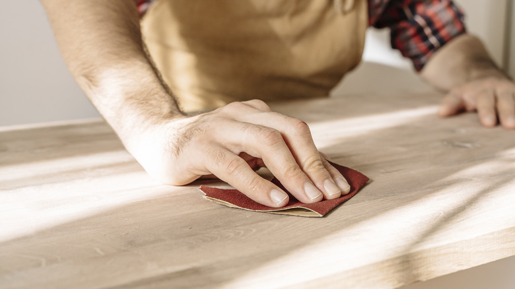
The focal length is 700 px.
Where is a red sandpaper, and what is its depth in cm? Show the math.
Position in the image: (292, 202)
Opposite edges: (205, 197), (368, 180)
Span in pixels = sqrt((368 - 205)**2 + (197 - 180)**2) = 164 px
Physical span ~ 12.5 cm
Distance from the camera = focal length * physical span / span in pixels = 700 * 12.5 / 164 = 53.4 cm
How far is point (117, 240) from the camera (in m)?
0.478
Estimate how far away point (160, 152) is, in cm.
58.4
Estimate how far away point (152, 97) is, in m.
0.644
